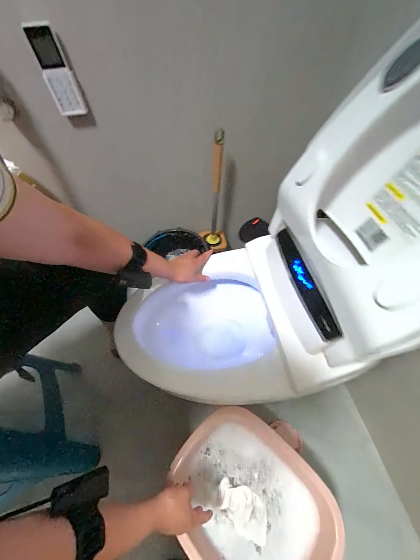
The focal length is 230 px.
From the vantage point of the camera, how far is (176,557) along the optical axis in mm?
592

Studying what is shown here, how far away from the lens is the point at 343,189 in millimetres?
493

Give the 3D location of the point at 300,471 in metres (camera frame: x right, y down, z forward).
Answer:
(0.207, 0.439, 0.528)

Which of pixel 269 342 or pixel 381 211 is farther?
pixel 269 342

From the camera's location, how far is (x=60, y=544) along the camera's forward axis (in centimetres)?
28.0

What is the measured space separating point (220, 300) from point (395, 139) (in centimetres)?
53.4

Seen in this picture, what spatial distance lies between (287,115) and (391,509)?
96.8 centimetres

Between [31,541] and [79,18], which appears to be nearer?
[31,541]

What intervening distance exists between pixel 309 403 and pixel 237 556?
0.411 m

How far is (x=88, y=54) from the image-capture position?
1.442ft

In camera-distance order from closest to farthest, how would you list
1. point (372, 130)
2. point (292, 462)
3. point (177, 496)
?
point (372, 130), point (177, 496), point (292, 462)

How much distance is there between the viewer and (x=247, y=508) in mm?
547

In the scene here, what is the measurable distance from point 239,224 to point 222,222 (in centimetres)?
7.3

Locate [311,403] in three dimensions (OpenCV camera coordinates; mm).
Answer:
(328, 399, 743)

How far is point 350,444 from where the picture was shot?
0.681 meters

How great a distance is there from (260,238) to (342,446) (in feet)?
2.190

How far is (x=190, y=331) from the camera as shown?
0.713 m

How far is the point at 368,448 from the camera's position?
2.156 feet

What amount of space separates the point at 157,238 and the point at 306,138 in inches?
22.60

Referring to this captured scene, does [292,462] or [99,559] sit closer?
[99,559]

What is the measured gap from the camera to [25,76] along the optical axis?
0.497 m

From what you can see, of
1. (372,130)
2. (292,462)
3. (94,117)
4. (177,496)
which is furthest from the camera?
(94,117)

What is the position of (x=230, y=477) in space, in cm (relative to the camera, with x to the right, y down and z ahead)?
(5.2, 49.3, 57.6)
